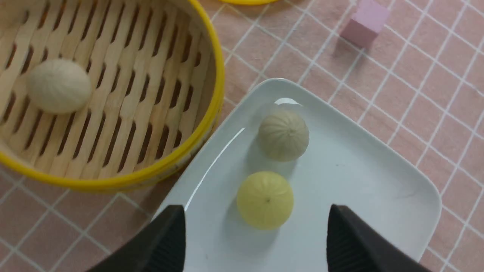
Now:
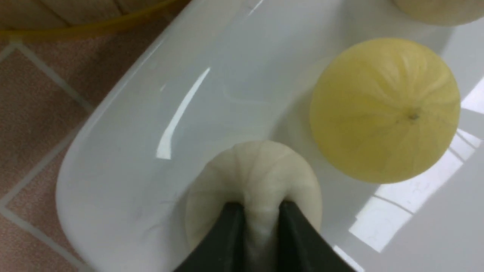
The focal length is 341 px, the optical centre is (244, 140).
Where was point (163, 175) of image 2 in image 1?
hidden
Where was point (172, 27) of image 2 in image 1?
[178, 180]
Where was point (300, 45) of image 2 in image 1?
[231, 175]
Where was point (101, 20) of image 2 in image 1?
[152, 181]
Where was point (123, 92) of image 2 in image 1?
[162, 207]
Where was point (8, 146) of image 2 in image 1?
[118, 234]
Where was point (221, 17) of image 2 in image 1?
[196, 172]
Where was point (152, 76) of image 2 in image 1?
[173, 199]
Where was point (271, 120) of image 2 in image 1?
[223, 208]
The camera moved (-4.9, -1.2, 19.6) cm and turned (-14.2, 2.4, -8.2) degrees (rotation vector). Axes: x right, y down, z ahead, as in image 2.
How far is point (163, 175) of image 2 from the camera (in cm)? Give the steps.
Same point in image 1: hidden, so can't triangulate
Estimated depth ≈ 13.0 cm
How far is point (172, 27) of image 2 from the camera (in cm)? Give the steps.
Same point in image 1: (178, 180)
Lens distortion: small
Without the rotation = (178, 180) rotated by (14.2, -2.4, 8.2) degrees = (164, 84)
Parallax in y = 84 - 27 = 57 px
Pixels from centre = 84 - 140 = -56 px
Depth = (focal length × move down - pixels from centre × move ahead) / parallax = (341 × (-1.2) - (-56) × 19.6) / 57 = (-409.2 - (-1097.6)) / 57 = 688.4 / 57 = 12.1 cm
